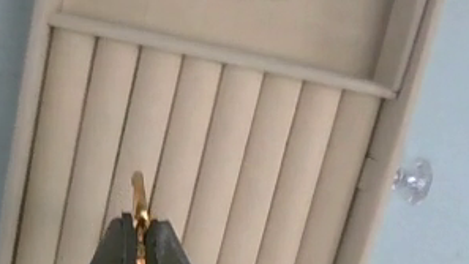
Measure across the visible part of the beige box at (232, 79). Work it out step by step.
True size ≈ 13.3 cm
Opposite edges: (29, 45), (409, 110)
Size in pixels = sqrt((409 - 29)^2 + (110 - 45)^2) = 386 px
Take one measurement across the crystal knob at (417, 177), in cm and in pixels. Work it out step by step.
True size ≈ 1.7 cm
Opposite edges: (400, 195), (430, 165)
Size in pixels = sqrt((430 - 400)^2 + (195 - 165)^2) = 42 px
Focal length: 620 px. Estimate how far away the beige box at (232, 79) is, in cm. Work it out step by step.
Depth = focal length * true size / size in pixels = 620 * 13.3 / 386 = 21.4 cm
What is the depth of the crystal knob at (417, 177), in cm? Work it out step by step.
Depth = focal length * true size / size in pixels = 620 * 1.7 / 42 = 25.1 cm
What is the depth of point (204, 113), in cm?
22.6
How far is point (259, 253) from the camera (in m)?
0.240
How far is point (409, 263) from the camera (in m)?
0.256
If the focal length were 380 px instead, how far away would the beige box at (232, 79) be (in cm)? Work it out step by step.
Depth = focal length * true size / size in pixels = 380 * 13.3 / 386 = 13.1 cm
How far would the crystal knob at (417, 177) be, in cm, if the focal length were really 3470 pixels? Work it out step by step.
Depth = focal length * true size / size in pixels = 3470 * 1.7 / 42 = 140.5 cm
